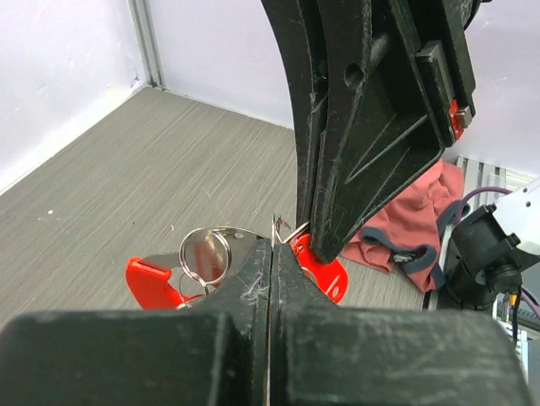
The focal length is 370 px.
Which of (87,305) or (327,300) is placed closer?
(327,300)

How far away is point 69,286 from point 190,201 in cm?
22.3

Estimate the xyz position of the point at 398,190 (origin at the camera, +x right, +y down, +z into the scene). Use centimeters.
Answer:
(5.9, -0.6, 17.1)

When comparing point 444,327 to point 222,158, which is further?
point 222,158

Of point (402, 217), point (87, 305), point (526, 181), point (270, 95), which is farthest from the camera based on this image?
point (270, 95)

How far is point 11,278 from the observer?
20.91 inches

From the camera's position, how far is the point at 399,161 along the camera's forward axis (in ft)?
0.578

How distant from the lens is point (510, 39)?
568mm

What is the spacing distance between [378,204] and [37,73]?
2.329 ft

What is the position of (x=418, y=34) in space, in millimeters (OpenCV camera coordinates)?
(59, -67, 146)

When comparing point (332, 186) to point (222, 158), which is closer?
point (332, 186)

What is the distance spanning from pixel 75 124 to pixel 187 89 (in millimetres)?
275

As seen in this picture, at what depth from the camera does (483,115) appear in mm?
661

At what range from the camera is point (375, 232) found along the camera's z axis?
0.558m

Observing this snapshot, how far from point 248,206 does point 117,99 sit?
1.433 ft

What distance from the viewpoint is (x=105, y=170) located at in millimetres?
687

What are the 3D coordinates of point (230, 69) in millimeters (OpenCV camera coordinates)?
(-88, -293, 821)

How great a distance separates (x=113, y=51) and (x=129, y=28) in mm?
69

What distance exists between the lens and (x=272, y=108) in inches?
33.15

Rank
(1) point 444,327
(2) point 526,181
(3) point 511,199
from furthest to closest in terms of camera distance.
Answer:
1. (2) point 526,181
2. (3) point 511,199
3. (1) point 444,327

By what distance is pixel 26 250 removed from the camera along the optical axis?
0.564 meters

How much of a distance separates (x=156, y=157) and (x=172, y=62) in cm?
29.2

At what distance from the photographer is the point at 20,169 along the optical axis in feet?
2.212
